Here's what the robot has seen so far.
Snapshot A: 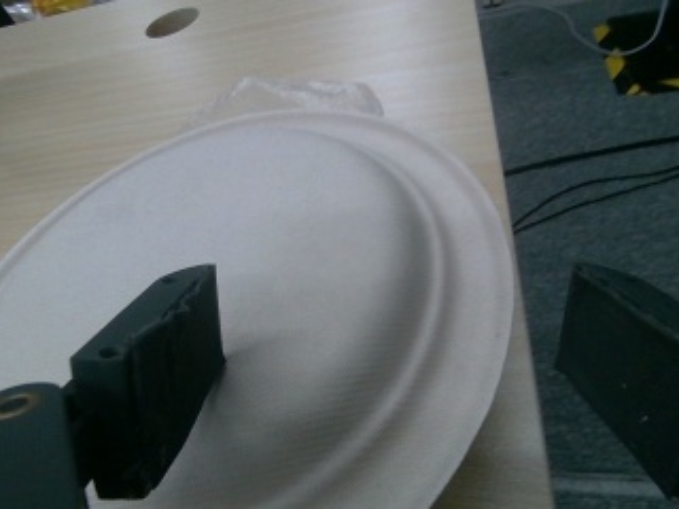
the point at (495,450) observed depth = 13.4 cm
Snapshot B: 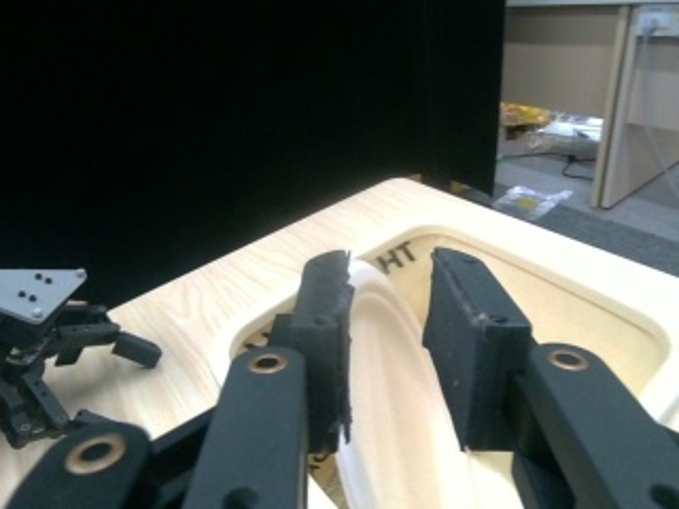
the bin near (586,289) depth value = 20.7 cm
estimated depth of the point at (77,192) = 97.3 cm
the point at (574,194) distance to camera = 180.7 cm
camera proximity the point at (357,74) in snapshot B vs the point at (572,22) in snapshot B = the point at (357,74) in snapshot B
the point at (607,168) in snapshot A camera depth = 101.8 cm
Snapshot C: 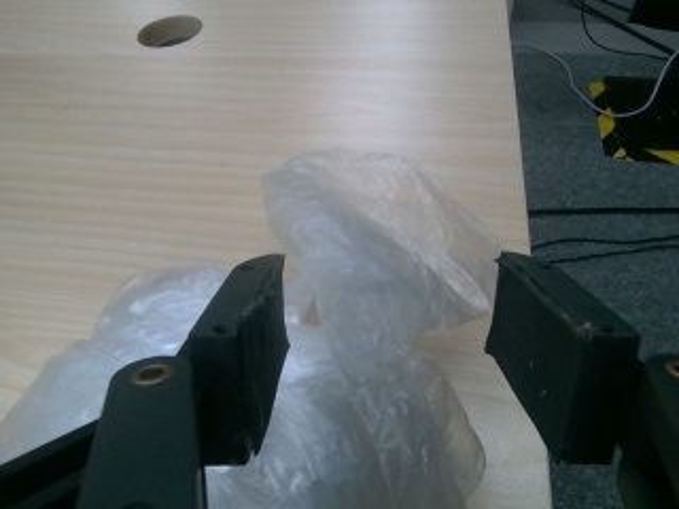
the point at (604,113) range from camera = 126.2 cm
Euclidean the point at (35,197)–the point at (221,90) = 12.7 cm
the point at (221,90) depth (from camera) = 29.9 cm
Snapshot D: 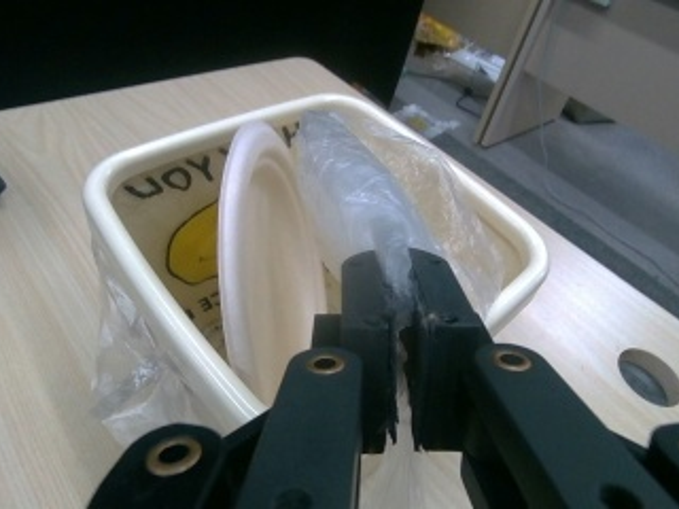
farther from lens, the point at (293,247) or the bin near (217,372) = the point at (293,247)
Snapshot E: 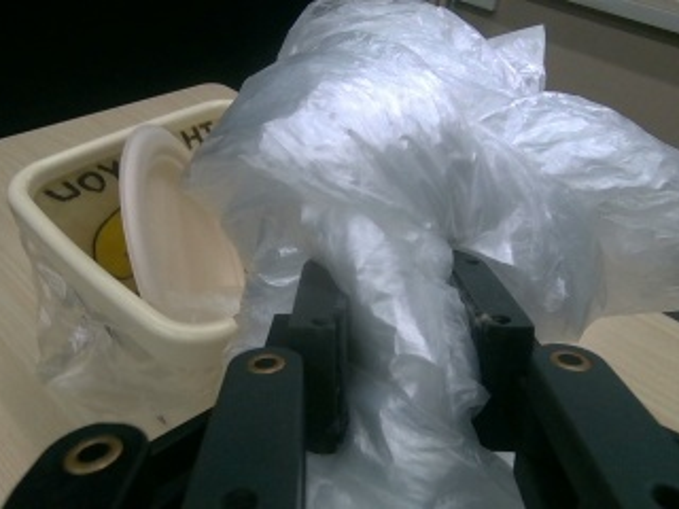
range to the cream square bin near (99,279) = 18.8 cm
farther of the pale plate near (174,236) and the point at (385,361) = the pale plate near (174,236)
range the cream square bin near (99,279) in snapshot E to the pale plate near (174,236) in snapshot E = 9.5 cm
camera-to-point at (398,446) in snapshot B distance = 23.2 cm
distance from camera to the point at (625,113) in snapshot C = 124.4 cm
